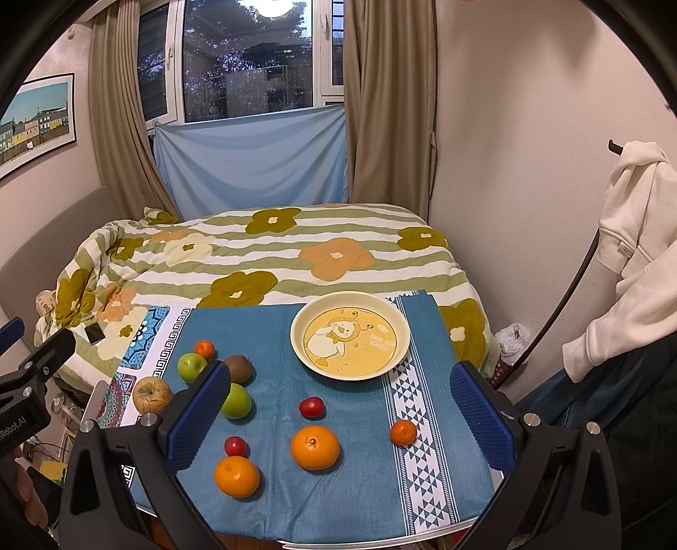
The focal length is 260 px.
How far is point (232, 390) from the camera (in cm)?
31.9
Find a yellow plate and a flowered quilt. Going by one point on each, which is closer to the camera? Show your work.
Yellow plate: pixel (344, 335), depth: about 45.6 cm
Flowered quilt: pixel (236, 258), depth: about 101.9 cm
Comparison: 45.6 < 101.9
Closer: yellow plate
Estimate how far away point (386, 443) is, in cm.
30.6
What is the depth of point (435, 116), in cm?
117.0
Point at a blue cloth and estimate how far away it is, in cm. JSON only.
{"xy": [287, 157], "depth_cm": 145.4}
